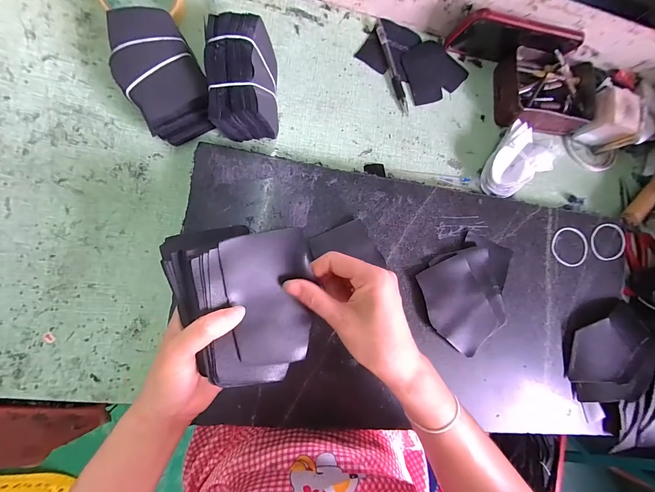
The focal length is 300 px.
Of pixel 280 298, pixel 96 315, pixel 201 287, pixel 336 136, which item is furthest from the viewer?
pixel 336 136

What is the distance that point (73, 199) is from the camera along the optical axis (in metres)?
0.323

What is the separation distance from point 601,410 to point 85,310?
646 millimetres

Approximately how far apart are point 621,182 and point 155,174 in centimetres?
69.2

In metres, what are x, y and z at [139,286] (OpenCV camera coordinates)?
(-0.207, 0.045, 0.328)

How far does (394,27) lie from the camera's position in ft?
1.365

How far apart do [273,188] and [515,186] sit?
32.1 centimetres

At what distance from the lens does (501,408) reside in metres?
0.375

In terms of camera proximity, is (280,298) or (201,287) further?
(280,298)

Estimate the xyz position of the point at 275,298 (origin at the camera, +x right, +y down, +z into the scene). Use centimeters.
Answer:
(-4.5, 4.5, 25.9)

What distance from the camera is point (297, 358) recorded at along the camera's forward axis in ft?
0.869

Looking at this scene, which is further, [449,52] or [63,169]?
[449,52]

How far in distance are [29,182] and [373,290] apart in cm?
37.7

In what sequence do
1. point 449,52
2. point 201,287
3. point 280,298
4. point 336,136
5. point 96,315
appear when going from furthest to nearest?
1. point 449,52
2. point 336,136
3. point 96,315
4. point 280,298
5. point 201,287

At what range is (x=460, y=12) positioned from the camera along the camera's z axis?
0.394 meters

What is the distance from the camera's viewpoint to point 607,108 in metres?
0.422

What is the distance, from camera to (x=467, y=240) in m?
0.382

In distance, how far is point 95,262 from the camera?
0.322 meters

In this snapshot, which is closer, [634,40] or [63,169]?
[63,169]

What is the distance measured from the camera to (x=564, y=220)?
42.2 cm

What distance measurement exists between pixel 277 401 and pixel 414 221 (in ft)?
0.857

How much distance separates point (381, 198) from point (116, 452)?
34.1cm

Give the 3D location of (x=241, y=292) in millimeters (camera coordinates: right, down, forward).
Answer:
(-70, 38, 243)
